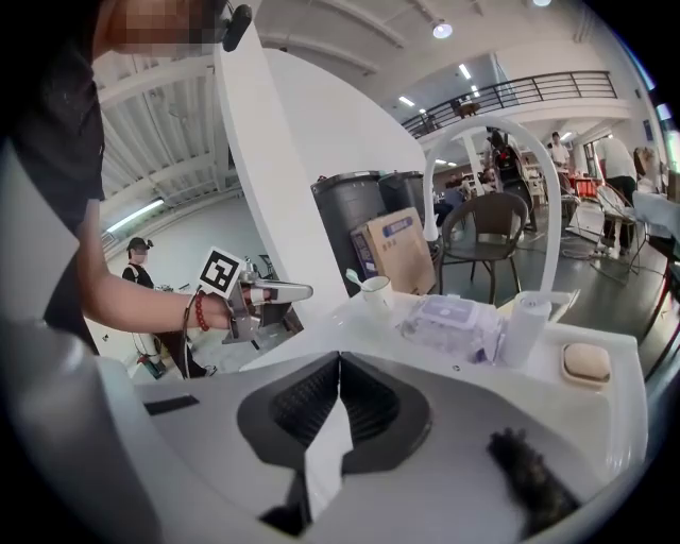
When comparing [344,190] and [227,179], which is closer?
[344,190]

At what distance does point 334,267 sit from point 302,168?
0.470 meters

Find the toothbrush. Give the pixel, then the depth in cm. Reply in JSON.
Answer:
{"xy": [352, 279], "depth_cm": 34.0}

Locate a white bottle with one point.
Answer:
(524, 329)

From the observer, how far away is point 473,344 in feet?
0.626

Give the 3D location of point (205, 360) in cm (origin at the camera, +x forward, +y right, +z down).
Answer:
(170.4, -195.2, 126.7)

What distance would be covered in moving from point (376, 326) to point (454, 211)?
42.61 inches

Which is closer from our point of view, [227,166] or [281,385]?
[281,385]

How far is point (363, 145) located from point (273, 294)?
2673mm

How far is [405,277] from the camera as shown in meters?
1.030

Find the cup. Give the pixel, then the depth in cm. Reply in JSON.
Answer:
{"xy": [377, 293], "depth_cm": 37.2}

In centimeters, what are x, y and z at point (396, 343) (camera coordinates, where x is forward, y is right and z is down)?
(31.5, 11.6, 15.2)

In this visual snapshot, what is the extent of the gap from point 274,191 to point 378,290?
537 millimetres

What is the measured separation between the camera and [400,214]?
104.0 cm

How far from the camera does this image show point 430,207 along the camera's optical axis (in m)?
0.261

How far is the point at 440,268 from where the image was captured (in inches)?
37.77

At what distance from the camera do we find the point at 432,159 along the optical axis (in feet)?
0.670

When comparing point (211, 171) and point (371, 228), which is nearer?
point (371, 228)

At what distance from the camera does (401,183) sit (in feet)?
4.576

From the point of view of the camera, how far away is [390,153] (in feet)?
7.852
